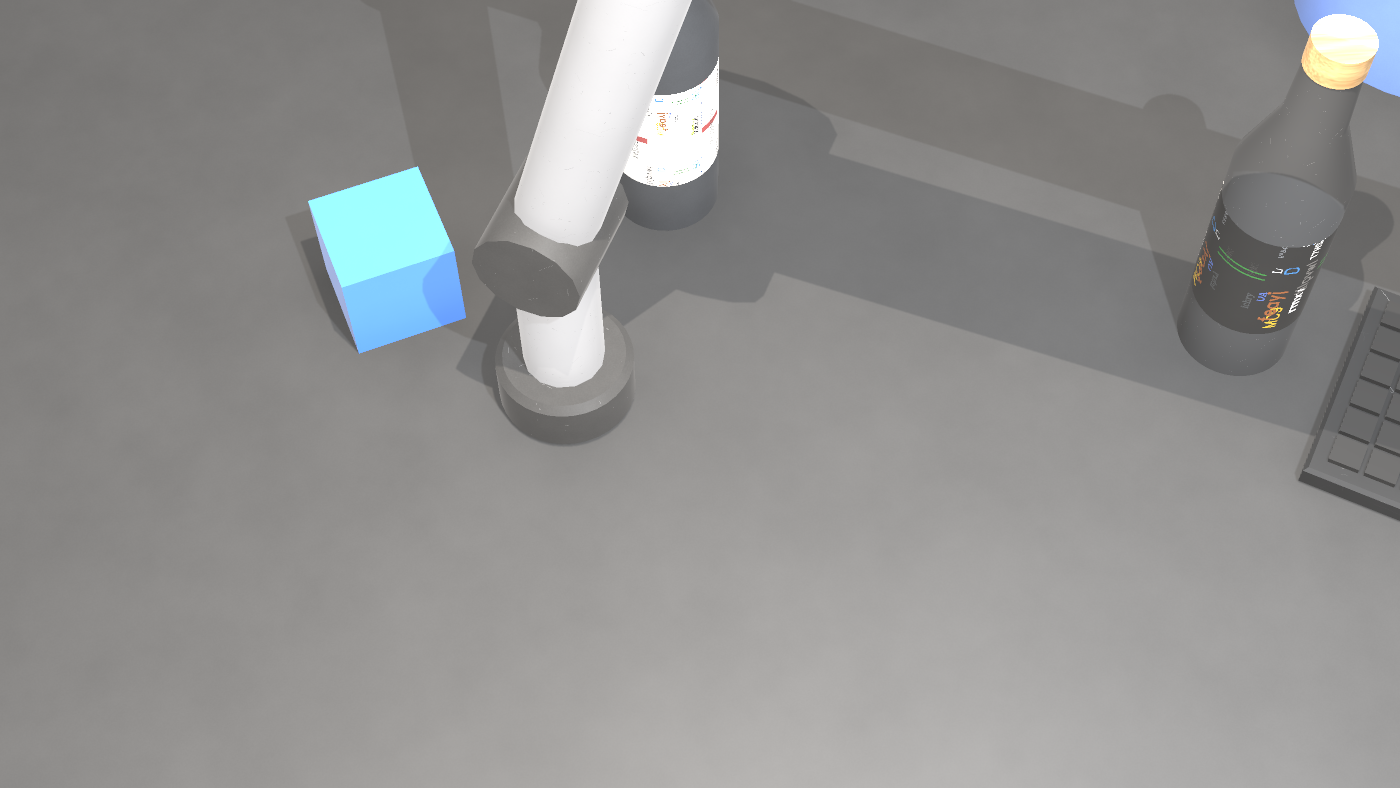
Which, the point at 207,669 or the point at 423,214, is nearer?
the point at 207,669

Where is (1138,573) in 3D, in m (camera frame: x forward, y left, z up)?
(1.020, -0.222, -0.091)

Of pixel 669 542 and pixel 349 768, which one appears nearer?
pixel 349 768

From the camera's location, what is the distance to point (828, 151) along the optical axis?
1168mm

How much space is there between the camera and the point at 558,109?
854 millimetres

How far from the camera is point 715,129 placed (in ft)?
3.589

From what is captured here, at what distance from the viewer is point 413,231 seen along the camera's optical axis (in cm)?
106.1

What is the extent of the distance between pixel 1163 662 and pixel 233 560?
1.539 ft

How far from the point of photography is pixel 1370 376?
1.063m

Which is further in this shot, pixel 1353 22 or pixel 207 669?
pixel 207 669

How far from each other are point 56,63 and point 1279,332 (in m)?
0.724

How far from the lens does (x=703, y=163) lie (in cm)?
110.2

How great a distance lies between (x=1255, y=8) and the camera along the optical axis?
1.227m

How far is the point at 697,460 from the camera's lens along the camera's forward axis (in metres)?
1.057

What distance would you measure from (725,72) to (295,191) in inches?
10.32

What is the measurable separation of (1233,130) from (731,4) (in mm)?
308

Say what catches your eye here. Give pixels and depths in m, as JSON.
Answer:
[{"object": "cube", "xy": [388, 259], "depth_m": 1.052}]

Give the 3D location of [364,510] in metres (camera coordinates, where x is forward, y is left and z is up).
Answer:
(1.041, 0.173, -0.060)
